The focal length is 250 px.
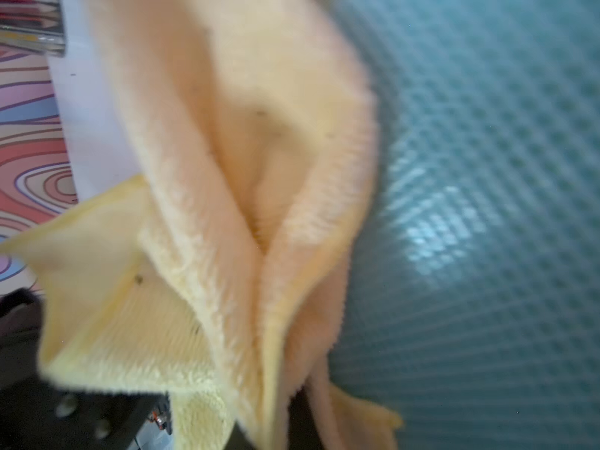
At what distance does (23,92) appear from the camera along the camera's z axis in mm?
321

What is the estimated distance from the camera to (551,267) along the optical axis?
0.050 meters

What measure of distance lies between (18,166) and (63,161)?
0.053 m

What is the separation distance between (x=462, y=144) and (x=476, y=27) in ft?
0.060

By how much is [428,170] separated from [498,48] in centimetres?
2.1

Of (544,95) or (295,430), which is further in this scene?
(295,430)

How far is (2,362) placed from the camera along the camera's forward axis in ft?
0.268

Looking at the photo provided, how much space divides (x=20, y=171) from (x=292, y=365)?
530mm

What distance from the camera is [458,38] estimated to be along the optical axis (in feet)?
0.155

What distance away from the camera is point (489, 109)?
0.157 feet

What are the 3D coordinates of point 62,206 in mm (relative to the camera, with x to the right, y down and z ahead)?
(-421, -30, 417)

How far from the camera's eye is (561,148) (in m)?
0.045

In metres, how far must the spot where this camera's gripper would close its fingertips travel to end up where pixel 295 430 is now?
0.030

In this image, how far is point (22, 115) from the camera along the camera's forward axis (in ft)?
1.082

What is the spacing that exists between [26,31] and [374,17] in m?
0.320

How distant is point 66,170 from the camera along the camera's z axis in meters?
0.396

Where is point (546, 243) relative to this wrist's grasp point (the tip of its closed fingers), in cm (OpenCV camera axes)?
(4.6, -4.8, -4.6)

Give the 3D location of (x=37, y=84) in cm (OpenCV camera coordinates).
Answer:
(-36.7, -18.3, 32.6)

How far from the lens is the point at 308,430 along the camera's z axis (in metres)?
0.065

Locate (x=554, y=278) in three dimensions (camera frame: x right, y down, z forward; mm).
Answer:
(47, 9, 50)

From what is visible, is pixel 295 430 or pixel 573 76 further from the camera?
pixel 295 430
